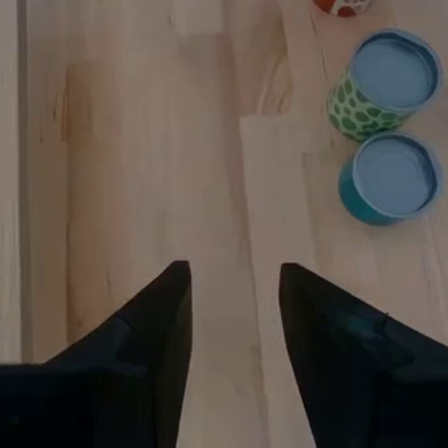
[request] If paint floods the photo upward from the bottom, does the small grey-topped metal can at 392,175 stay clear of it longer than the green-dotted can at 389,84?
[reply] No
[request] To crop the small grey-topped metal can at 392,175 out of the photo while keeping the green-dotted can at 389,84, which edge should you trim from: bottom or top?
[reply] Bottom
